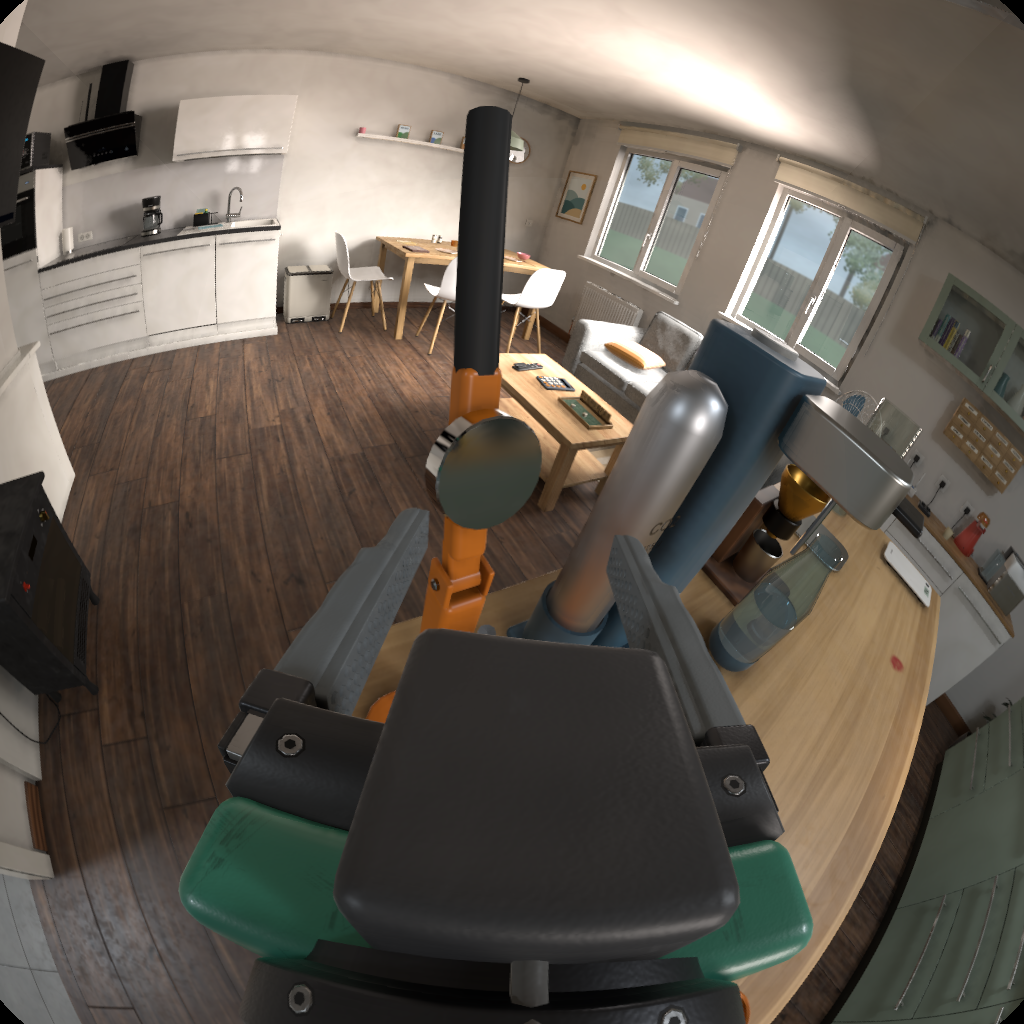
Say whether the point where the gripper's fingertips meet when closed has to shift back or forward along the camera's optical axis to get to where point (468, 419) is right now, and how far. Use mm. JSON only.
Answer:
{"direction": "forward", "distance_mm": 20}

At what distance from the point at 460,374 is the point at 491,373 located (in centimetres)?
1.4

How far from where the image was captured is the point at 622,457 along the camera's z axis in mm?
299

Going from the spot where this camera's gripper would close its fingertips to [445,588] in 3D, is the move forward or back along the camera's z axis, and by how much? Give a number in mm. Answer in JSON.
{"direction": "forward", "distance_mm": 73}

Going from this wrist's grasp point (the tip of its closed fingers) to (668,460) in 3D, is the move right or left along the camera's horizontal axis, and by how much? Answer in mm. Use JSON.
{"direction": "right", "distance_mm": 100}

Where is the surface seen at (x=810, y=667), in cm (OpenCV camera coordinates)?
(48.7, 25.3, 54.5)

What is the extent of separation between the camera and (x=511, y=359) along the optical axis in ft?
7.629

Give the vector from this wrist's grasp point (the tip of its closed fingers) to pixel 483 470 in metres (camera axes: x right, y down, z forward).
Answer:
(-0.016, -0.031, 0.030)

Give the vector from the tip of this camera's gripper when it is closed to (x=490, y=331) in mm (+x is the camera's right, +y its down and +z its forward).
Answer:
(-13, -94, 14)

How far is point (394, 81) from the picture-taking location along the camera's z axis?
2.163 metres

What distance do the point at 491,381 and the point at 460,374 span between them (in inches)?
0.59

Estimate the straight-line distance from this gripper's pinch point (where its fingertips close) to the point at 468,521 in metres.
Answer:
0.047

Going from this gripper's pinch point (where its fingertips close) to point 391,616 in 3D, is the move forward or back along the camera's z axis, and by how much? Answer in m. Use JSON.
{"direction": "back", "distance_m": 0.050}

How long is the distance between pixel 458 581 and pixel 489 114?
25.2cm

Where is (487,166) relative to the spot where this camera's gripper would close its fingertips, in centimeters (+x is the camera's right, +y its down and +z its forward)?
(-1.4, -16.6, -2.2)

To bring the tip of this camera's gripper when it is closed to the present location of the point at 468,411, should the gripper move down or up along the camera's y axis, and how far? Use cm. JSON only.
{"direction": "up", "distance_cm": 5.9}

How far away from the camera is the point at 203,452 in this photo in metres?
1.764

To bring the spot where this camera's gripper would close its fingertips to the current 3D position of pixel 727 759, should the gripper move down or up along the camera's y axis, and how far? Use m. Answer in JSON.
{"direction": "down", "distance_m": 0.029}

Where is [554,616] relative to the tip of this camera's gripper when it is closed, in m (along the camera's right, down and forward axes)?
(0.038, 0.090, 0.235)

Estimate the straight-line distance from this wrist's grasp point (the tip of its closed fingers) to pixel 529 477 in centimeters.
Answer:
5.7
